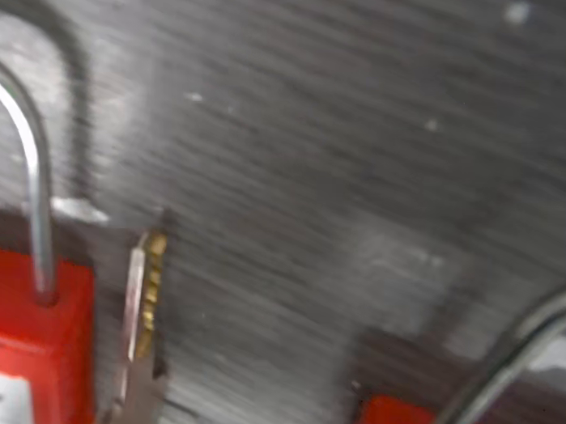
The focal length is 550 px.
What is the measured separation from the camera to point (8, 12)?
71 mm

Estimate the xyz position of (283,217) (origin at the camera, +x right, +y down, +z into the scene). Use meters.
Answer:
(-0.001, 0.001, 0.089)

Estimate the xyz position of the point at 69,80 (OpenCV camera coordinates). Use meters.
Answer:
(-0.031, -0.019, 0.077)

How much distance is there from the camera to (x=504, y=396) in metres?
0.105

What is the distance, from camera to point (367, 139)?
8.2 centimetres

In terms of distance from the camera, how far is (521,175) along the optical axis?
0.085 m

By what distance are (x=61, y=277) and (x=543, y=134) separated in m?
0.070

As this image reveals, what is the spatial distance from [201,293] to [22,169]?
37mm

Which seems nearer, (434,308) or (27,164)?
(27,164)

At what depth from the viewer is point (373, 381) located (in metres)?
0.106

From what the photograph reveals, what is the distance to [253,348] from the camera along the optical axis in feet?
0.341

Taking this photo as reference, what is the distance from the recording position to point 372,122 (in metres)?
0.081

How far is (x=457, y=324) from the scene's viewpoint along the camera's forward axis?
0.098 metres

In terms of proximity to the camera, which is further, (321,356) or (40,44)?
(321,356)

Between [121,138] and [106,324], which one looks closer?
[121,138]

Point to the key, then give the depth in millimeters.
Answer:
(135, 358), 96 millimeters

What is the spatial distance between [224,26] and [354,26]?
15mm

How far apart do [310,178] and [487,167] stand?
2.1cm
